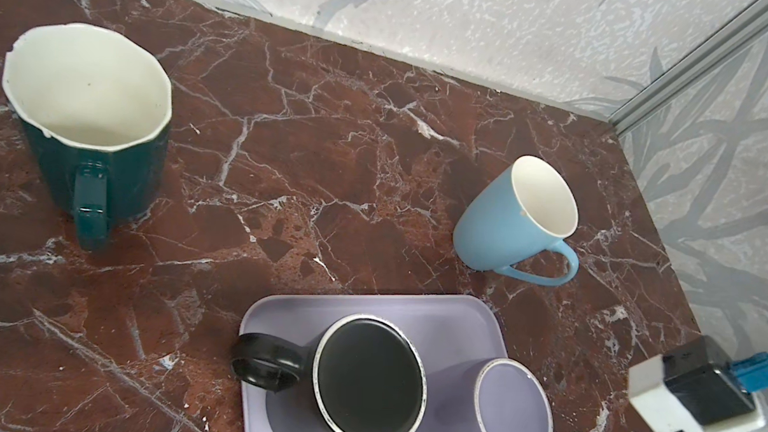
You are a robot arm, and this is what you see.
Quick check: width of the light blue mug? approximately 10.0 cm
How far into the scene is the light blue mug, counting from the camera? approximately 39.4 cm
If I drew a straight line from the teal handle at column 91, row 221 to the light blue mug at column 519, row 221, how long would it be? approximately 34.1 cm
